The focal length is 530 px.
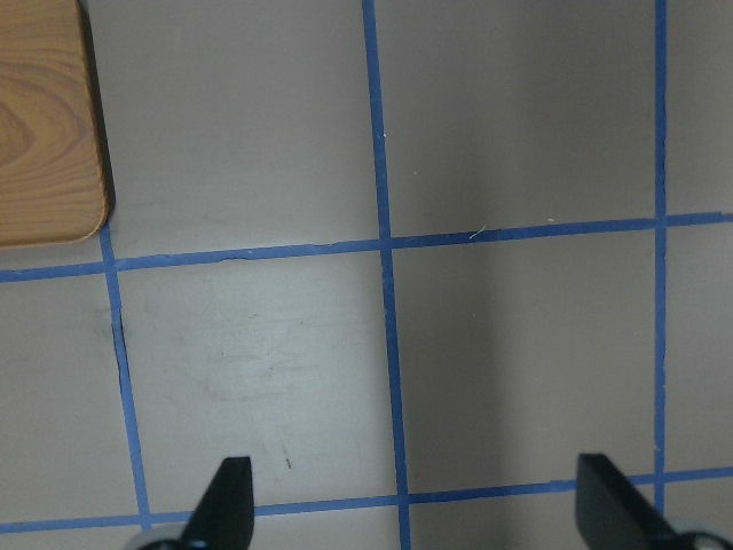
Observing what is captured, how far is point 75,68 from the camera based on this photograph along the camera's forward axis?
0.436 meters

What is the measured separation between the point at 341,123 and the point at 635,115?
0.249 metres

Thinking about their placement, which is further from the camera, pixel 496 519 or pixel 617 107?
pixel 496 519

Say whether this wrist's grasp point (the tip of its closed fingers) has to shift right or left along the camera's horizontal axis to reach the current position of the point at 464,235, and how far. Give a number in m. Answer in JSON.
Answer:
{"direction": "right", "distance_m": 0.069}

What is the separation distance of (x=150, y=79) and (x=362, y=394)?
0.326m

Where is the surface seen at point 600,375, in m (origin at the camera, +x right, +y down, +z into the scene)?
(0.207, 0.092, 0.479)

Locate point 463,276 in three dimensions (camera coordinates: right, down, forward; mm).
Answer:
(81, 2, 466)

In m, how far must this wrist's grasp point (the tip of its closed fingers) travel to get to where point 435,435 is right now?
0.340

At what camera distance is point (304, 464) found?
1.600ft

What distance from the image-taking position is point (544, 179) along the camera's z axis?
45.5cm

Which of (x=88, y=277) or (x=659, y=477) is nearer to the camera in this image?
(x=88, y=277)

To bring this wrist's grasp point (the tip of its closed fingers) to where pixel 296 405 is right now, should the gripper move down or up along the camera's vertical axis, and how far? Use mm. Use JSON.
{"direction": "down", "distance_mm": 60}

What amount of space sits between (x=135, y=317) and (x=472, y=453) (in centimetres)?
32.7

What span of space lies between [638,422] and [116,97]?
0.541 m

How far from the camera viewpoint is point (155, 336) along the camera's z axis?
0.470 meters

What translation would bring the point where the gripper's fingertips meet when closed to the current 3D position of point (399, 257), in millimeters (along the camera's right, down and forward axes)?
(12, -73, 303)

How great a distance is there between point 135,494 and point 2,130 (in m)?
0.341

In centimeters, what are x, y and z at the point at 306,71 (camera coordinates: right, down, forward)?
(-5.4, -16.9, 44.2)

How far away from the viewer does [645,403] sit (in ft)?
1.585

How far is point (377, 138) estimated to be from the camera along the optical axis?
0.450 metres

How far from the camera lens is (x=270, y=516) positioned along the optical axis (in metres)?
0.494

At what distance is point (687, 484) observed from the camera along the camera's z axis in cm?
49.5

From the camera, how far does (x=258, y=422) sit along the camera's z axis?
0.482 metres

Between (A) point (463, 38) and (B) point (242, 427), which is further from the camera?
(B) point (242, 427)

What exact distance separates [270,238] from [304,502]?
24.6cm
